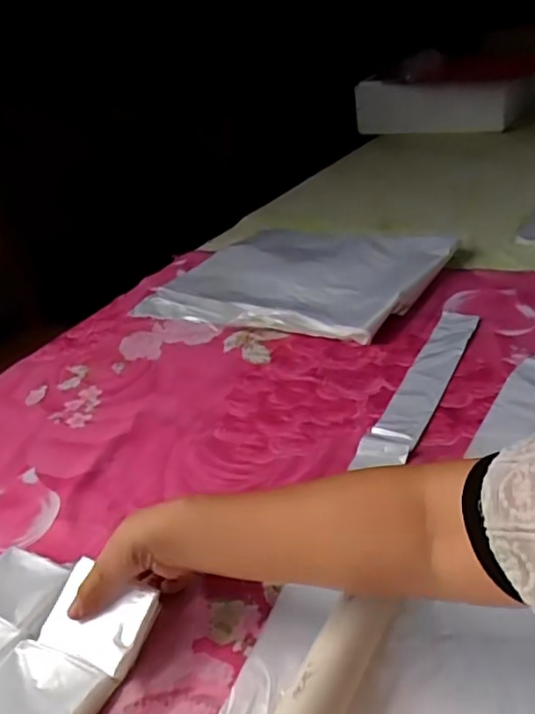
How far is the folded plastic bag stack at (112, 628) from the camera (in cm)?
45.8
